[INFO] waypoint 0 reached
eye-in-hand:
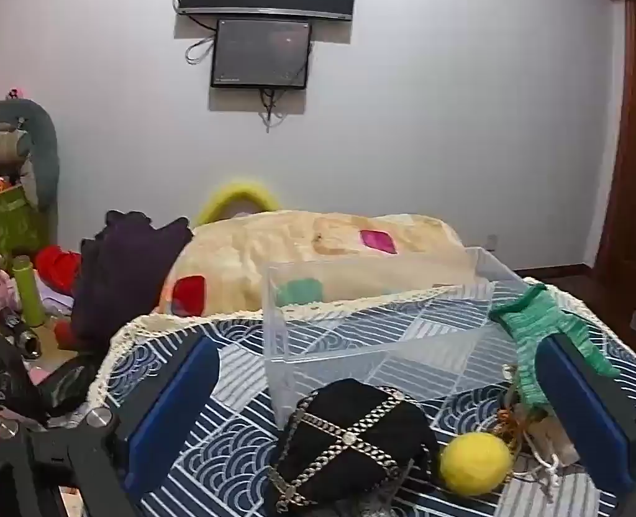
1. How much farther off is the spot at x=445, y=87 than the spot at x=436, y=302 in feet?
3.6 ft
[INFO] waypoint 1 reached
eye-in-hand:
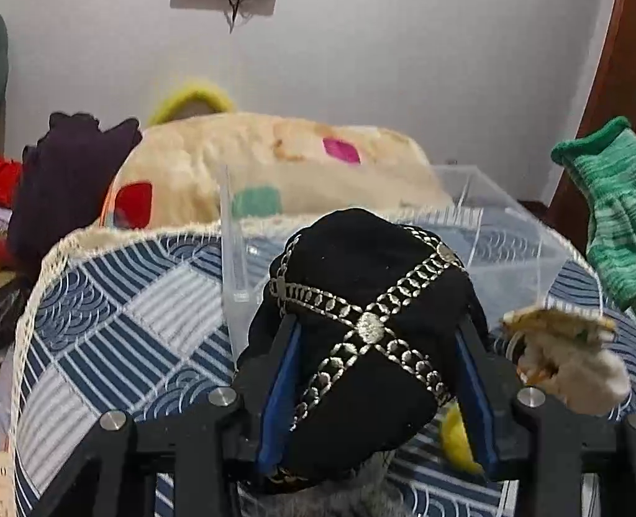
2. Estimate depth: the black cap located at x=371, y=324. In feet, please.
0.3 ft
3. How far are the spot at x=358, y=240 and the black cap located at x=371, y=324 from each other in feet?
0.1 ft
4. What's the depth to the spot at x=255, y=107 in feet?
4.8 ft
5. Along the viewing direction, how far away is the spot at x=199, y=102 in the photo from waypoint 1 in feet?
4.5 ft
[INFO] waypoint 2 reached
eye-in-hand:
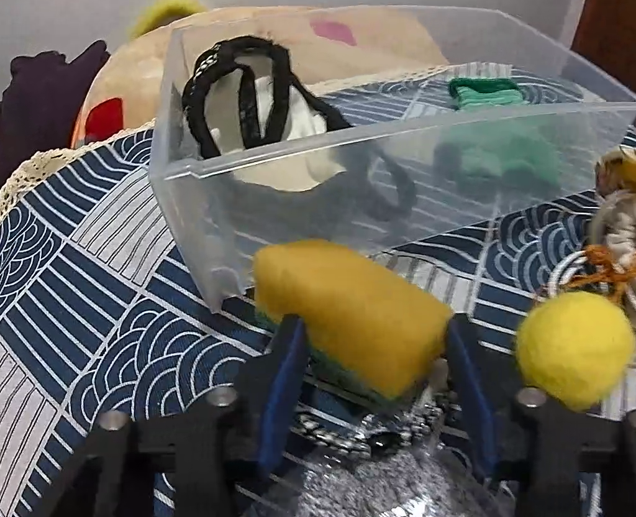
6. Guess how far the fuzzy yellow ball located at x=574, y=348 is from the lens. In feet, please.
0.4 ft
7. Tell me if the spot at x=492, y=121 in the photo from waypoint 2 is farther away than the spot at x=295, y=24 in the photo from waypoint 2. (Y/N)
N
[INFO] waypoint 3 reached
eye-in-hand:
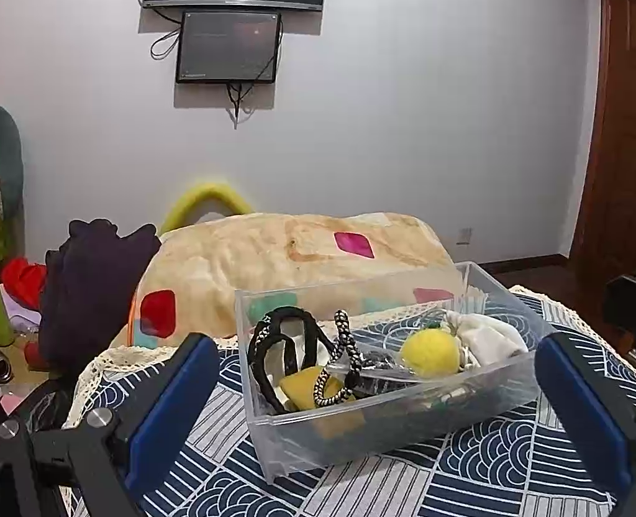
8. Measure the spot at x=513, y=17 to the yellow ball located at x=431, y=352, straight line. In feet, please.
6.6 ft
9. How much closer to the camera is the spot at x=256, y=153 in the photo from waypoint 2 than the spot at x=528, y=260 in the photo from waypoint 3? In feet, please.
6.6 ft
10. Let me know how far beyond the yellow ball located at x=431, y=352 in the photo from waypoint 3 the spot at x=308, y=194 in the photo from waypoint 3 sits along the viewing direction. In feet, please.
4.5 ft
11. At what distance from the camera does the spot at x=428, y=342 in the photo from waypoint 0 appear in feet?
0.9 ft
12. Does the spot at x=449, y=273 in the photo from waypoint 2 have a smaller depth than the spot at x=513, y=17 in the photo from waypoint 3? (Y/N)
Y
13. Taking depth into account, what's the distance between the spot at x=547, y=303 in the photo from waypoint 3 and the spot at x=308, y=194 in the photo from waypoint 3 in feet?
4.3 ft
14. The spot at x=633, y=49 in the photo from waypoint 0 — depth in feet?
4.7 ft
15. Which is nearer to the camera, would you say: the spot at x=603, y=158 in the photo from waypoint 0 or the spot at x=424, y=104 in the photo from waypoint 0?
The spot at x=424, y=104 in the photo from waypoint 0
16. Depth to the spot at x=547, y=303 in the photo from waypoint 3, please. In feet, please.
1.4 ft
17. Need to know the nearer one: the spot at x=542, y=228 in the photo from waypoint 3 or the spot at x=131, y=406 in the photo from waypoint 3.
The spot at x=131, y=406 in the photo from waypoint 3
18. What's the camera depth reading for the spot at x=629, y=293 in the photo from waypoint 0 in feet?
5.6 ft
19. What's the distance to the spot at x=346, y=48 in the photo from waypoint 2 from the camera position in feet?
0.8 ft
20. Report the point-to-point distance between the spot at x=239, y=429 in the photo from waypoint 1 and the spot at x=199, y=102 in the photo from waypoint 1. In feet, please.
5.0 ft
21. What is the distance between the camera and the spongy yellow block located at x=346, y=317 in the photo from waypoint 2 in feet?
0.4 ft
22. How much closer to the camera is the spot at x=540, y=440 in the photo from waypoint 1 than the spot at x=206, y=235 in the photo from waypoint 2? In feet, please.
0.2 ft
